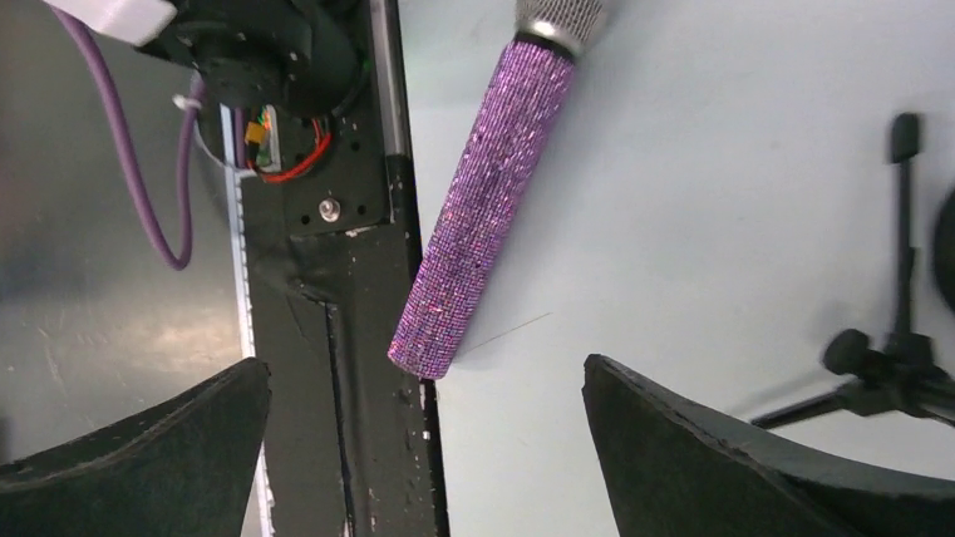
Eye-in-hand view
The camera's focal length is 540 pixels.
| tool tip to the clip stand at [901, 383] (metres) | 0.214 |
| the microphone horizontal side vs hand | right |
